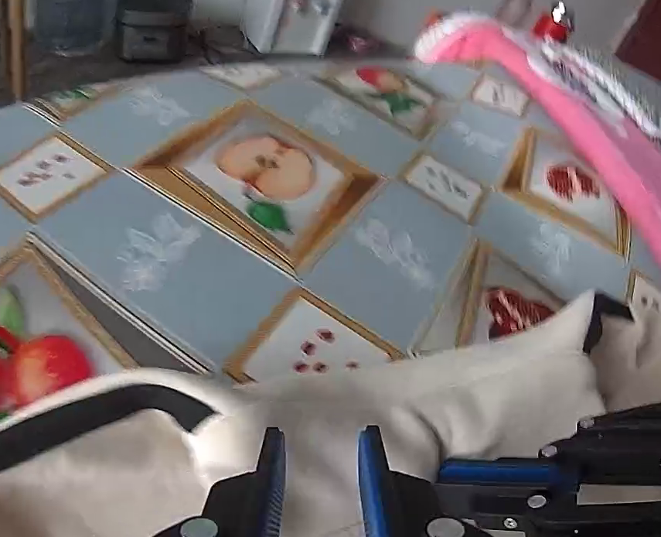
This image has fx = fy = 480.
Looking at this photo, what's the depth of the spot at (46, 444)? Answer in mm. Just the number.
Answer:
143
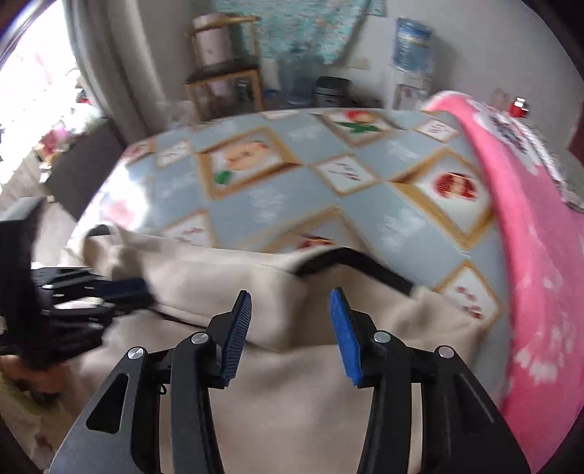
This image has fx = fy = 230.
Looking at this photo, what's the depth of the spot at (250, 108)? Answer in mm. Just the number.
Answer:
1390
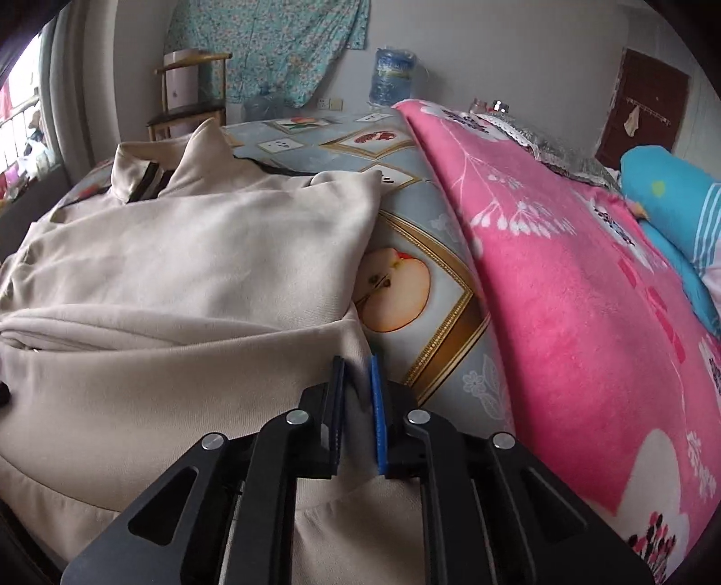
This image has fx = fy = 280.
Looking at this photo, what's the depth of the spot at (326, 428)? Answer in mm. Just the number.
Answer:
74
